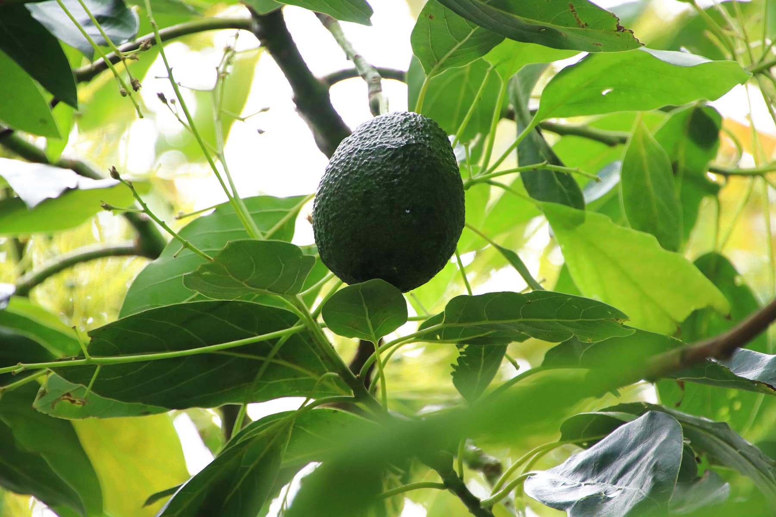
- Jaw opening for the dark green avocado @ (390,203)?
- roughly 7.7 cm
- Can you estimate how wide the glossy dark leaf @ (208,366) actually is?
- roughly 5.8 cm
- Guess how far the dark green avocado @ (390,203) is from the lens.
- roughly 51.6 cm
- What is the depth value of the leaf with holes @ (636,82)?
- roughly 63.6 cm
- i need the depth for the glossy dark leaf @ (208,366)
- roughly 56.5 cm
